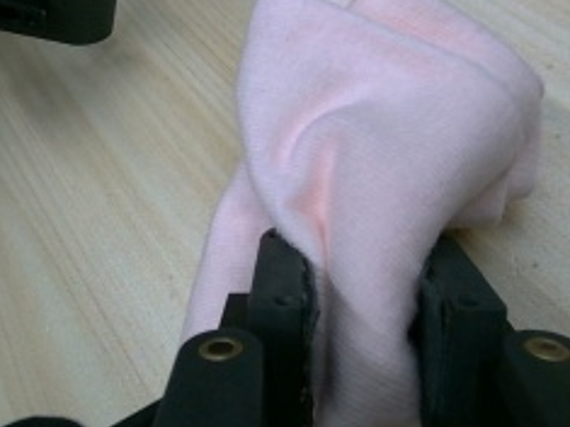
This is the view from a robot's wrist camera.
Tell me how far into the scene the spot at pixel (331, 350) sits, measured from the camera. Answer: 8.1 cm
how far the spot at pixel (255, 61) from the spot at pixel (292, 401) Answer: 5.7 cm
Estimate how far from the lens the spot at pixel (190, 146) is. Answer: 15.0 cm
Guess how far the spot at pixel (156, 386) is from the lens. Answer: 12.7 cm
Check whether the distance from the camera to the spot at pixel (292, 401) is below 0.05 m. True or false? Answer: false
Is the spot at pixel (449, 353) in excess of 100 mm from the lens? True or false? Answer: false
